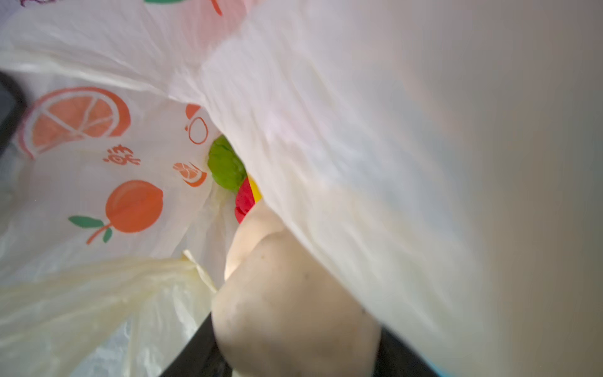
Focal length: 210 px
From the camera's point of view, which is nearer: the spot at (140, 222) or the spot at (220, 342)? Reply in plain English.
Comparing how far the spot at (140, 222) and the spot at (220, 342) are from the camera, the nearer is the spot at (220, 342).
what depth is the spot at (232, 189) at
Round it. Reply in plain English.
The distance from the camera to the spot at (232, 189) is 26cm.
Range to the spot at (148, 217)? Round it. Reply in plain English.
The distance from the camera to the spot at (148, 217) is 19cm.
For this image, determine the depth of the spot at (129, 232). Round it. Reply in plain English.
Along the camera's viewing axis, the spot at (129, 232) is 18cm out.
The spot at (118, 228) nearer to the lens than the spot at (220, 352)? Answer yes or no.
No.
